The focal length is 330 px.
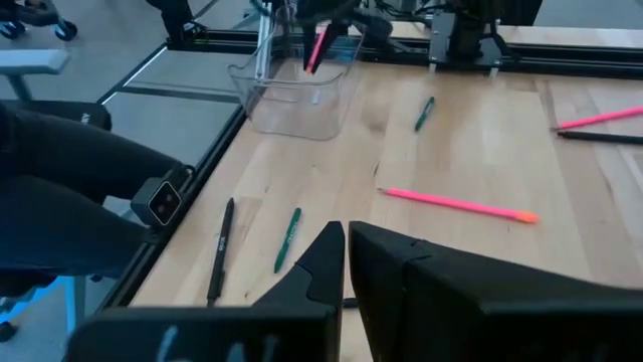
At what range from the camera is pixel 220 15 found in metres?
3.119

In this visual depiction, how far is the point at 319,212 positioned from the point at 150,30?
11.050ft

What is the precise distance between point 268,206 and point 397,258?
1.211ft

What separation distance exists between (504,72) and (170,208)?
0.604 metres

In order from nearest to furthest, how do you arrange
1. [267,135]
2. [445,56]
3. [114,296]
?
[114,296], [267,135], [445,56]

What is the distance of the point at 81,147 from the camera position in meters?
0.641

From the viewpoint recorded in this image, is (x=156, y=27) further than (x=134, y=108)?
Yes

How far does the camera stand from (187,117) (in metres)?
2.109

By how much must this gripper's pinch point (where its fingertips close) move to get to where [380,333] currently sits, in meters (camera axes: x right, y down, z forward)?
(0.005, 0.020, -0.026)

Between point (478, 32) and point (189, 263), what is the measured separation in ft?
1.926

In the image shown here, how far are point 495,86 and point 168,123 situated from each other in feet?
6.540

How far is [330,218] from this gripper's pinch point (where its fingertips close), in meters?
0.304

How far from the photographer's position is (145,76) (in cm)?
250.6

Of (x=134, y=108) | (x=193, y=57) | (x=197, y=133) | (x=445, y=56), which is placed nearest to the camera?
(x=445, y=56)

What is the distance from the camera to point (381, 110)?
548mm

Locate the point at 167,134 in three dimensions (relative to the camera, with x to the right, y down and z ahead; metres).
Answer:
(-0.938, -0.291, 2.003)

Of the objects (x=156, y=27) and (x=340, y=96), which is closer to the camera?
(x=340, y=96)

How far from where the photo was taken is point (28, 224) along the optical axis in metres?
0.571

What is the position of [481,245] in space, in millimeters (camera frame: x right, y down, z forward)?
(185, 74, 371)

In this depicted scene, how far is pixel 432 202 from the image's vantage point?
41.4cm

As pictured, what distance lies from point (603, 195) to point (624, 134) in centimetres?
14.1

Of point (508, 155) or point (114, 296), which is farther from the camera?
point (508, 155)

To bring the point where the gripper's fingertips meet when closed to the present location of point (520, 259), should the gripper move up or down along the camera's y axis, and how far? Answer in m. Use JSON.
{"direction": "down", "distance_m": 0.068}

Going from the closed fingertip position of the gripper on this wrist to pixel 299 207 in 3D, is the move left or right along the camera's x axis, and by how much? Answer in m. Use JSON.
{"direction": "left", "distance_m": 0.036}

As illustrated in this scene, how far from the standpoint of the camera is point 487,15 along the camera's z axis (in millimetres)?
534

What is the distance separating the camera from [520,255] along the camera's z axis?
1.177 ft

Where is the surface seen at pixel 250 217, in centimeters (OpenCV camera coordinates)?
(-8.9, 4.7, 42.2)
